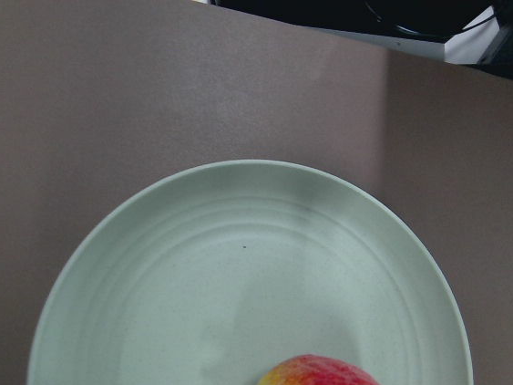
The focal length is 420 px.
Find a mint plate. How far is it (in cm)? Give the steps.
Pixel: (205, 301)
Edge pixels: (47, 299), (455, 299)
Span in pixels = 455 - 47 = 408 px
Physical span ≈ 21.6 cm
Distance = focal length * physical span / span in pixels = 420 * 21.6 / 408 = 22.2 cm
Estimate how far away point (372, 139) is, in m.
0.274
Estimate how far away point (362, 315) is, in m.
0.250
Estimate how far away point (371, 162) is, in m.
0.271
